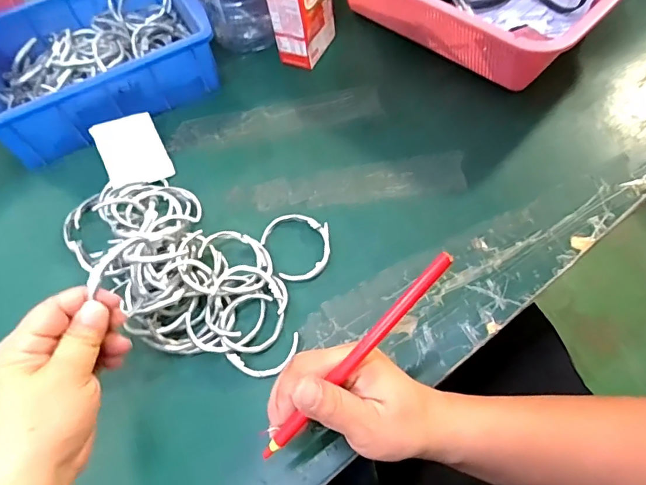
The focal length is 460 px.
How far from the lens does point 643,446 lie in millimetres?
284

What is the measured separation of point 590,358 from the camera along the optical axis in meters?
1.022

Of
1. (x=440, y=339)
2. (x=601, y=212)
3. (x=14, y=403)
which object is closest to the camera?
(x=14, y=403)

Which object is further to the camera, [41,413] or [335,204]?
[335,204]

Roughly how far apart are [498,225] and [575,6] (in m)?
0.260

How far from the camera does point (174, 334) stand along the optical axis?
37.5cm

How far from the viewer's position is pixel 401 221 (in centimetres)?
41.0

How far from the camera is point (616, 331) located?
1.035 meters

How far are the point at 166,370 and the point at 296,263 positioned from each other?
134mm

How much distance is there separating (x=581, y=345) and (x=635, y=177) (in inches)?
30.23

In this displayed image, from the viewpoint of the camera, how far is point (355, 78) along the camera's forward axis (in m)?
0.508

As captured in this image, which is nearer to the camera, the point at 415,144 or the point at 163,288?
the point at 163,288

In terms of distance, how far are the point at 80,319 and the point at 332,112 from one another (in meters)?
0.313

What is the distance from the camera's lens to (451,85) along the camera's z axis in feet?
1.597

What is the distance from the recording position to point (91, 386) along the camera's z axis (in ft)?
0.926

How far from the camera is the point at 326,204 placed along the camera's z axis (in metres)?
0.425

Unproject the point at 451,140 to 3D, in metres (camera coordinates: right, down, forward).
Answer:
(0.128, -0.102, 0.454)

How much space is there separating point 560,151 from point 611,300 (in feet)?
2.683

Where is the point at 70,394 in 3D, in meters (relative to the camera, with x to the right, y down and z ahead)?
(-0.147, 0.088, 0.272)

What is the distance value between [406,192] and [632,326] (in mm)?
925

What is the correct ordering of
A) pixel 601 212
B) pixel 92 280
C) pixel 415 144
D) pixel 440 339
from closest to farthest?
pixel 92 280 < pixel 440 339 < pixel 601 212 < pixel 415 144

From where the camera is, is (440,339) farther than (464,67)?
No

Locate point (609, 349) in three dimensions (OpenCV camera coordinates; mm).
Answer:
(653, 244, 1023)
